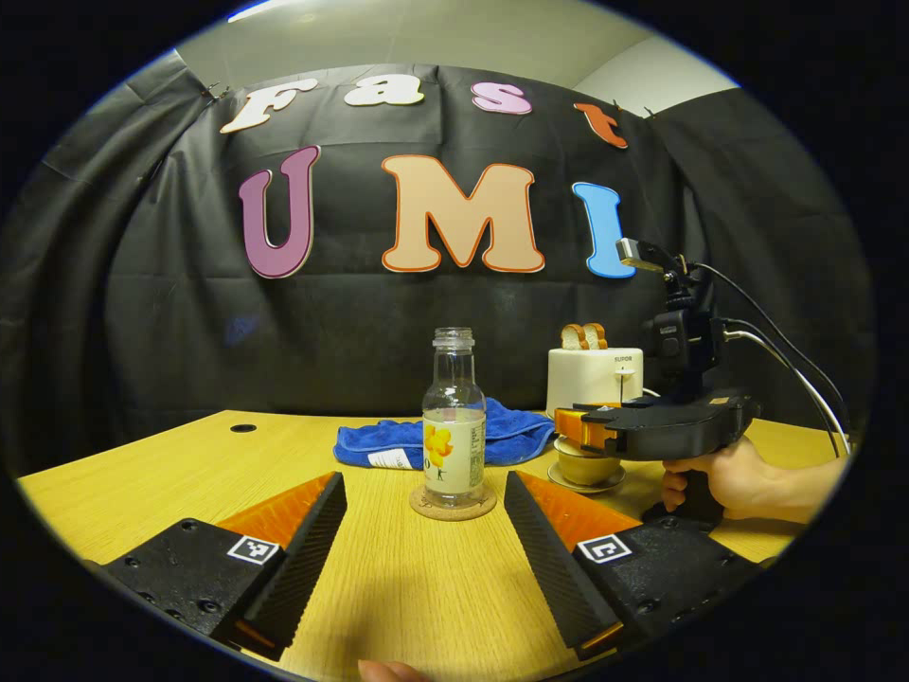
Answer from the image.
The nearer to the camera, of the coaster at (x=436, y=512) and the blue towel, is the coaster.
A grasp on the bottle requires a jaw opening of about 2.1 in.
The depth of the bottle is 10.1 in.
